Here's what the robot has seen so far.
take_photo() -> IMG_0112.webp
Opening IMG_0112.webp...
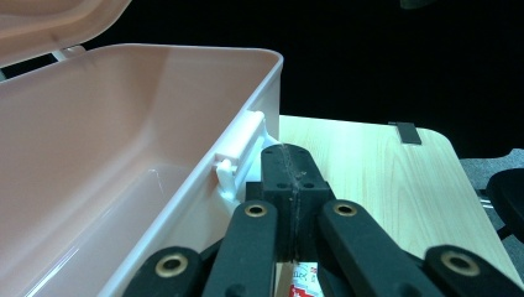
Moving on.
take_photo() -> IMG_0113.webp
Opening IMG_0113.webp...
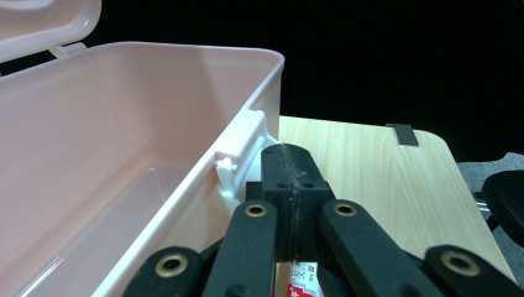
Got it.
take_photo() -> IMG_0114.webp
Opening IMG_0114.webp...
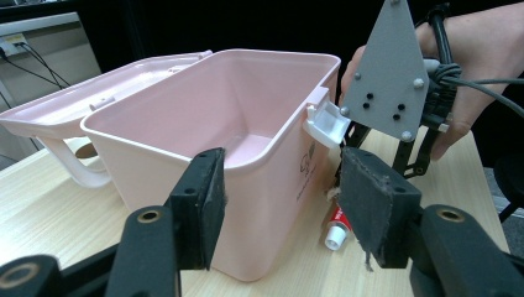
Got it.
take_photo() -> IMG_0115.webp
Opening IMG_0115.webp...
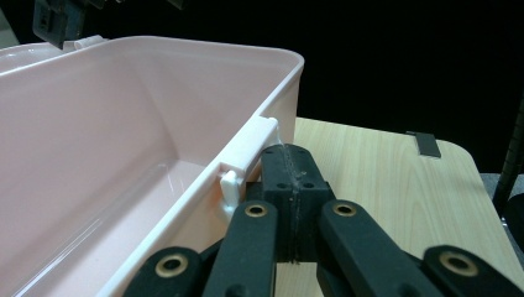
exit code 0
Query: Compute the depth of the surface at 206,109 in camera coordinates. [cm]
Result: approx. 24.1cm
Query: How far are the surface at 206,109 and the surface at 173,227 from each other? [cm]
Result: approx. 18.2cm
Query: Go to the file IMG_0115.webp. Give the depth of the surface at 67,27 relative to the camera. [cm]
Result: approx. 23.6cm
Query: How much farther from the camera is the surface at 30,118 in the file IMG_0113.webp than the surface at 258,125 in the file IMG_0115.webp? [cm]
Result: 7.7cm
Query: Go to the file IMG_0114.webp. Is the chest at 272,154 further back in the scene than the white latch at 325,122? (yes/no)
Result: no
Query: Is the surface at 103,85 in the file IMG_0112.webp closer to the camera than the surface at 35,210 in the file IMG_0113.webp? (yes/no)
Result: no
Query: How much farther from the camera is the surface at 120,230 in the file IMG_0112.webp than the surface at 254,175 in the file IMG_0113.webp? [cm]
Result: 13.1cm
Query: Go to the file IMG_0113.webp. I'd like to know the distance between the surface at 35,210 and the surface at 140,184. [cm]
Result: approx. 8.9cm
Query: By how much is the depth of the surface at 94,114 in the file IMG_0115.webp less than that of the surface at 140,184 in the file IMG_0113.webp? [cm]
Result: 5.7cm
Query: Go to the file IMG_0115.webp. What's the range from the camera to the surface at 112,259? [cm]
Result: approx. 19.9cm
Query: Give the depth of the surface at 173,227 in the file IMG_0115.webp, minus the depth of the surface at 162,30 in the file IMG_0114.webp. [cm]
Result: -122.6cm
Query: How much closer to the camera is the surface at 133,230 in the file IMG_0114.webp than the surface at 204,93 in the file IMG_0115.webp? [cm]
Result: 16.9cm
